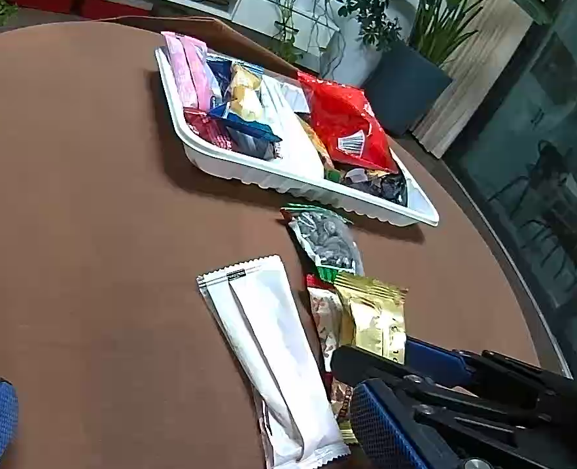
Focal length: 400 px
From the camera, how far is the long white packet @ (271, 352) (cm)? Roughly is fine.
20
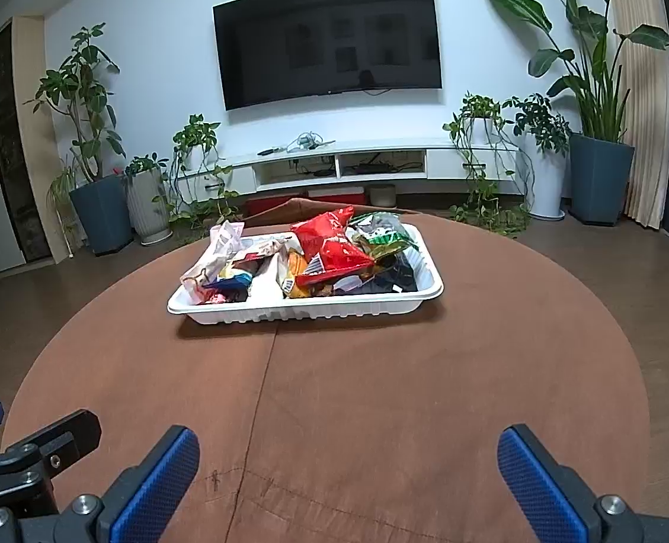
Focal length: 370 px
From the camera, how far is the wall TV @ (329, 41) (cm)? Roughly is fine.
187
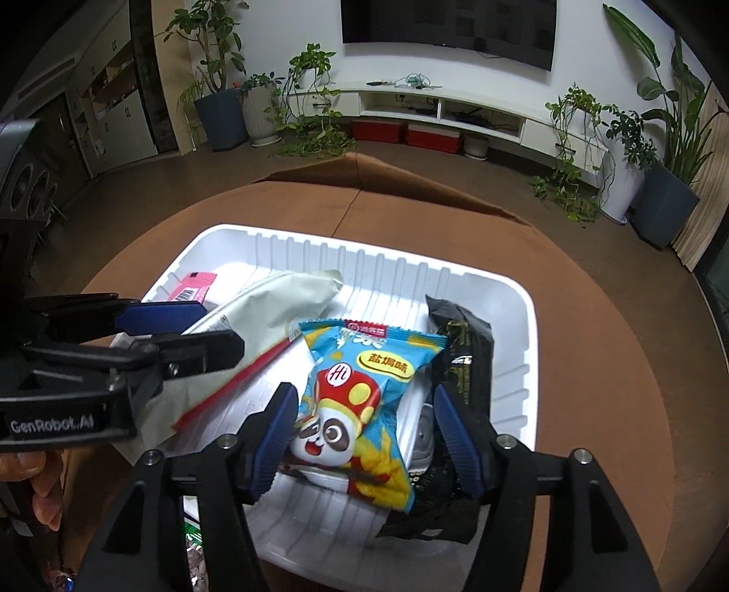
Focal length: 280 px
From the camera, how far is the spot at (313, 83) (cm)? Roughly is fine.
134
